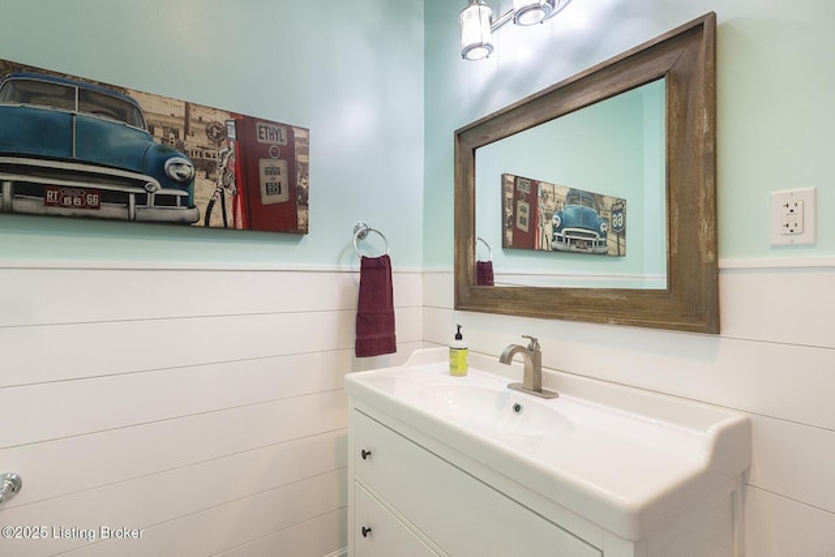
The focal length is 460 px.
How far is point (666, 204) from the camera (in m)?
1.138
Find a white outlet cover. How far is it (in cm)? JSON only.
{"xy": [780, 217], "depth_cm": 97.1}
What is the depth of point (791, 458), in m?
0.958
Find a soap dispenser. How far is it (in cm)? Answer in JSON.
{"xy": [458, 355], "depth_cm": 155.3}
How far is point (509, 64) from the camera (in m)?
1.525
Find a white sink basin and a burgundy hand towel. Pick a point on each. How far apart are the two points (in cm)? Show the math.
White sink basin: pixel (573, 438), depth ≈ 107.2 cm
Burgundy hand towel: pixel (375, 308), depth ≈ 169.2 cm
Gap across the image ≈ 58.8 cm
Depth gap = 169.2 − 107.2 = 62.0 cm
Straight-line distance = √(gap across the image² + depth gap²) = √(58.8² + 62.0²) = 85.4 cm
